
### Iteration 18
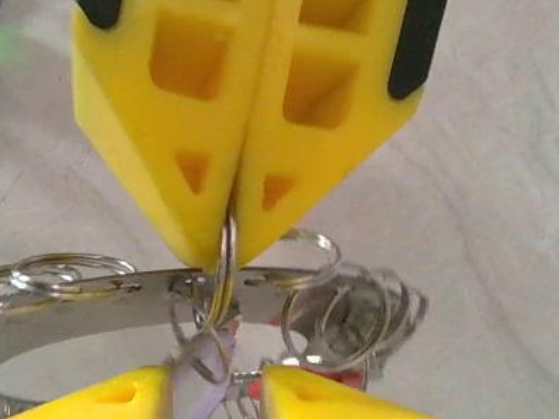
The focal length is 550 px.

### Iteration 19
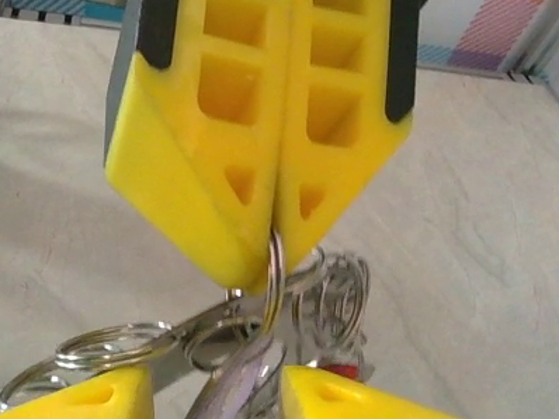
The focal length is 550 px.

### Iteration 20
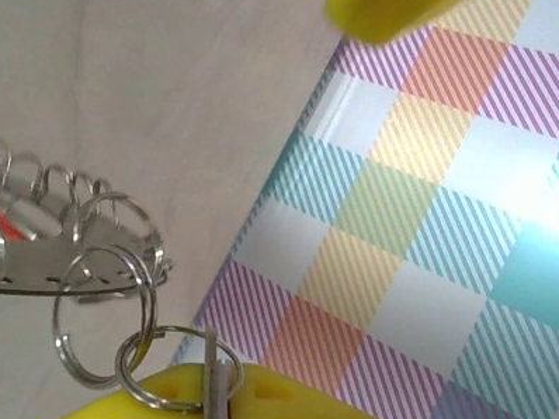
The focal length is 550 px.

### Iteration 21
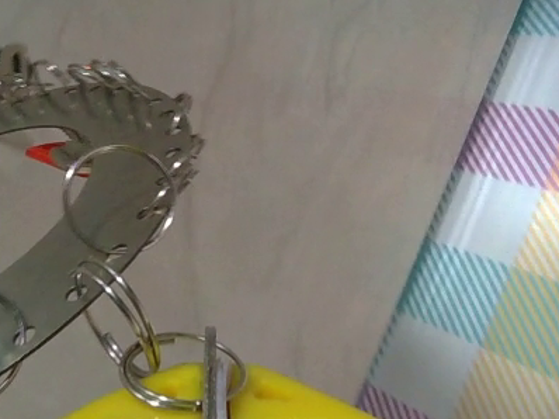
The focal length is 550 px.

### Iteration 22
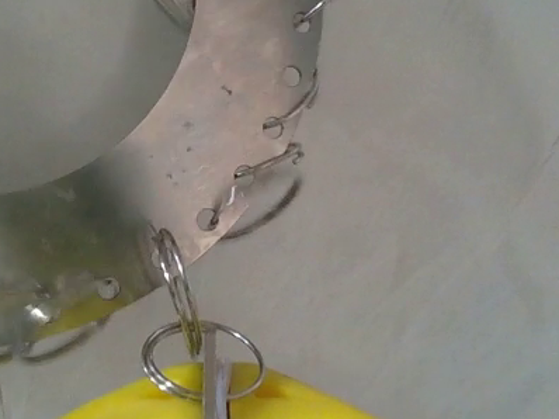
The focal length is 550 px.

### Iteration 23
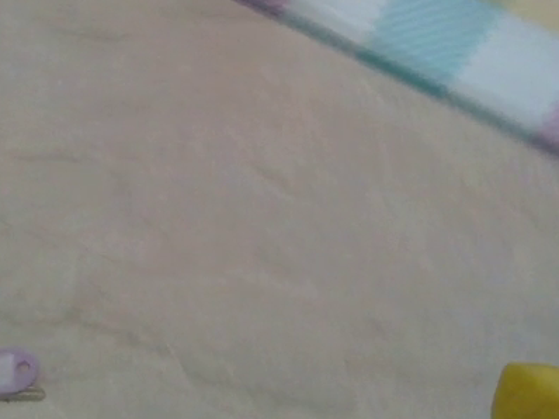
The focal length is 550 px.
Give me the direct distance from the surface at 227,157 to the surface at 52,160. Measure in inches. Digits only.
4.6

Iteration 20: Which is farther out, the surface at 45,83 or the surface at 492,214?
surface at 492,214

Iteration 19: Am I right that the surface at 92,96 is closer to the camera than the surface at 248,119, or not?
No.

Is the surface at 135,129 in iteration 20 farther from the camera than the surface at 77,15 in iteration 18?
Yes.

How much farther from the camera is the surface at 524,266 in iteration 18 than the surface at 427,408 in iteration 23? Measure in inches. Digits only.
4.1

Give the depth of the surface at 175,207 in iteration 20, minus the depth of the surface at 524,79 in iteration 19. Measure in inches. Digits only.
-12.8

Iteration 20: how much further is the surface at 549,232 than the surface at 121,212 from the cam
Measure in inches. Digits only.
5.0

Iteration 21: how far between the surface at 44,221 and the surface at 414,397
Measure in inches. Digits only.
18.1

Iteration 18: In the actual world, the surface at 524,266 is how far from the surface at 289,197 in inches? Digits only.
14.9

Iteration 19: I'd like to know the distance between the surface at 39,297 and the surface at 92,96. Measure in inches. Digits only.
8.8

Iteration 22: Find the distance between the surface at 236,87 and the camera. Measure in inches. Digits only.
5.0

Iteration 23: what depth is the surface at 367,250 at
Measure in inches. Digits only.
14.5

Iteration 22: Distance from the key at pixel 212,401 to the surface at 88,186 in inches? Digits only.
2.4

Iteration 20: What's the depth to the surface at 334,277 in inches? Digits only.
24.5

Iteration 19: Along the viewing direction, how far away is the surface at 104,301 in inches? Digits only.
14.6

